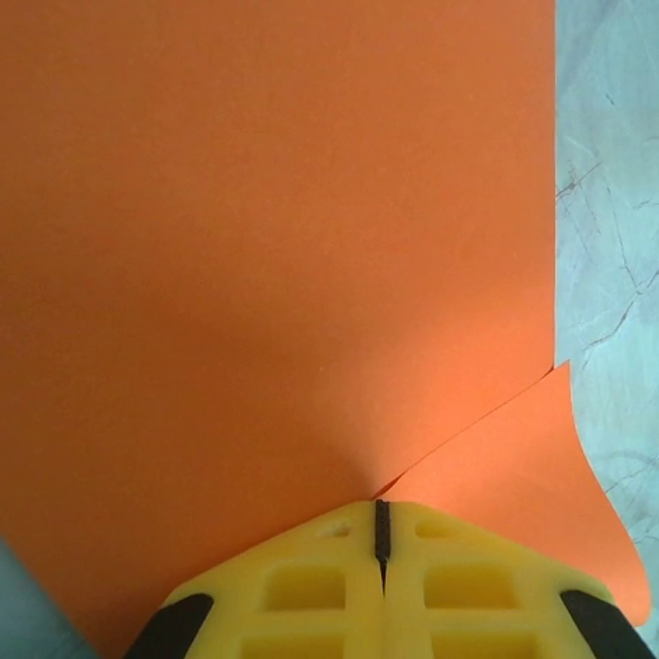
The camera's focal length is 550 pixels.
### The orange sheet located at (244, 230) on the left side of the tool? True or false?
True

